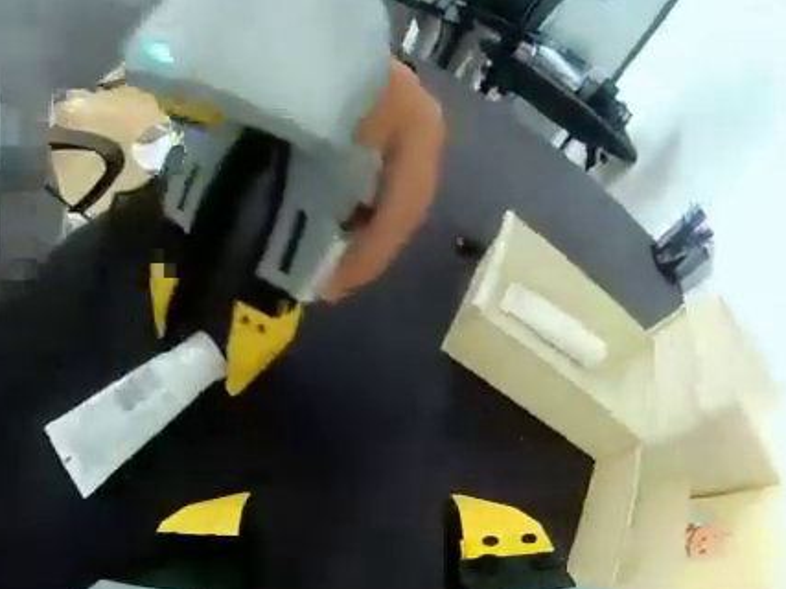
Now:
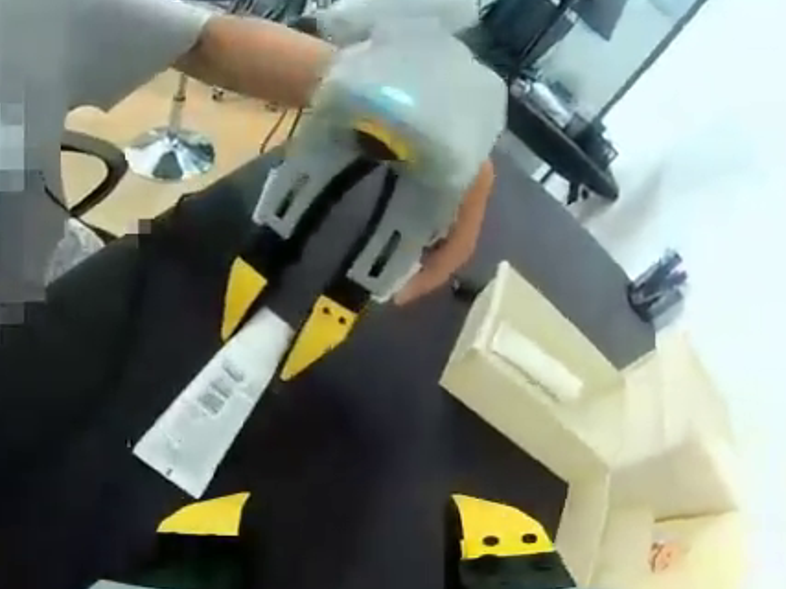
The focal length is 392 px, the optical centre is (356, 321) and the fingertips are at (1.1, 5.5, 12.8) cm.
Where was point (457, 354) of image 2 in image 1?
[461, 316]
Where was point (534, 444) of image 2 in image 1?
[554, 416]
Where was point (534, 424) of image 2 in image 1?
[553, 393]
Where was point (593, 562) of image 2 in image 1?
[623, 548]
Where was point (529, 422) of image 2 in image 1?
[547, 391]
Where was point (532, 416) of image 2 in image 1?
[551, 385]
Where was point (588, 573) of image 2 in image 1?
[615, 561]
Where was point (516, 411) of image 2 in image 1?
[532, 379]
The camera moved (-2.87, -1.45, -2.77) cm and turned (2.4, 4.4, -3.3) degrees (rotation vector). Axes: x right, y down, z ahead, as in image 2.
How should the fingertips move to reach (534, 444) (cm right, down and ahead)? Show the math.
In image 1: (554, 416)
Lens distortion: too large to triangulate
Estimated depth ≈ 30.9 cm
Right of the camera ≈ 15.8 cm
Down from the camera ≈ 10.9 cm
Offset = (right, down, depth) - fingertips = (15.8, 10.9, 30.9) - (1.1, 5.5, 12.8) = (14.7, 5.4, 18.1) cm
Between the fingers? no
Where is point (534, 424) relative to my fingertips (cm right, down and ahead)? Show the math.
In image 1: (553, 393)
Lens distortion: too large to triangulate
Estimated depth ≈ 29.3 cm
Right of the camera ≈ 14.8 cm
Down from the camera ≈ 8.5 cm
Offset = (right, down, depth) - fingertips = (14.8, 8.5, 29.3) - (1.1, 5.5, 12.8) = (13.7, 3.0, 16.5) cm
Between the fingers? no
